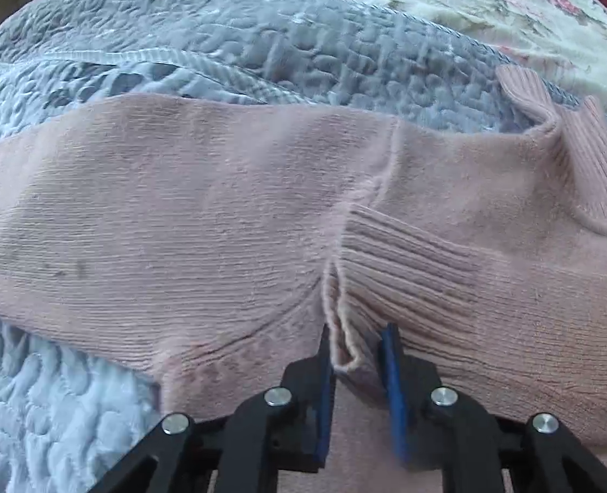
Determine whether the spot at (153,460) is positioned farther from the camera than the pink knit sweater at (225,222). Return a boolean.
false
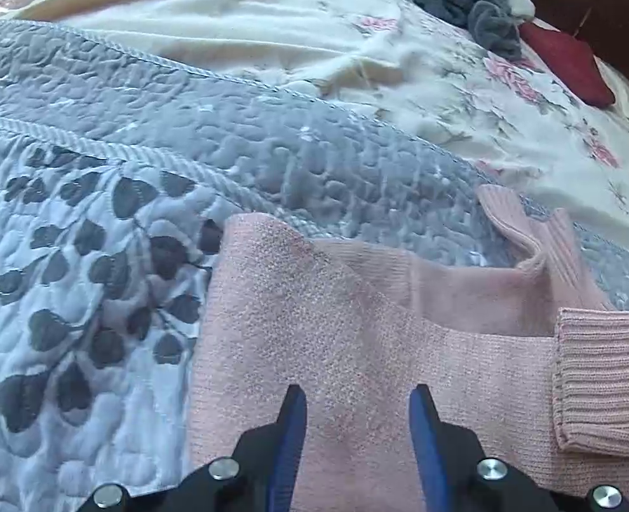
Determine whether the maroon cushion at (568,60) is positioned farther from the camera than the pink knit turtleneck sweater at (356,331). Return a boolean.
true
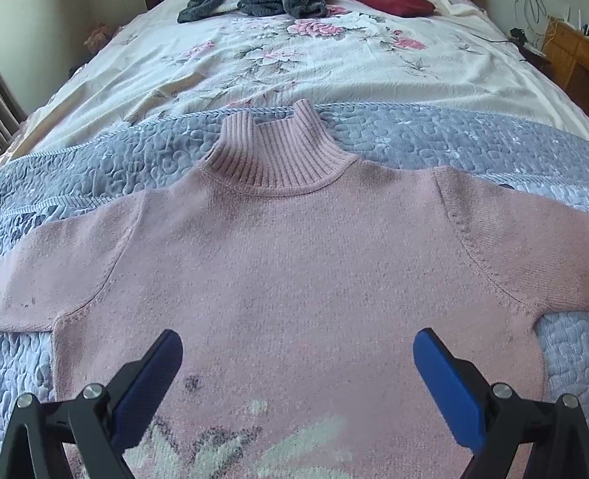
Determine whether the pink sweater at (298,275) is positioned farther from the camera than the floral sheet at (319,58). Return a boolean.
false
